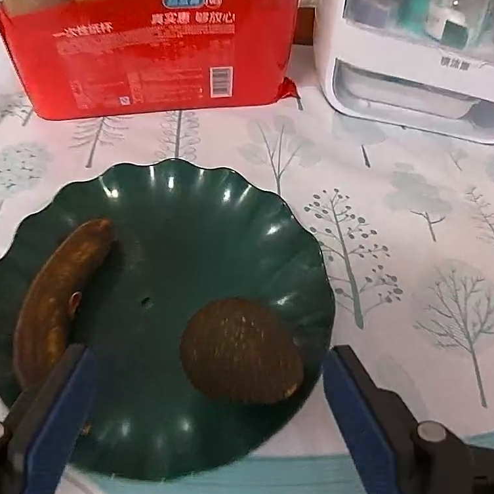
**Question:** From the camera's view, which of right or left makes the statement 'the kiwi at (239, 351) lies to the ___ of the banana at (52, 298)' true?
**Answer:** right

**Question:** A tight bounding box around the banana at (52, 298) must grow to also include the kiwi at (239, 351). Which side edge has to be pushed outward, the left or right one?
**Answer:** right

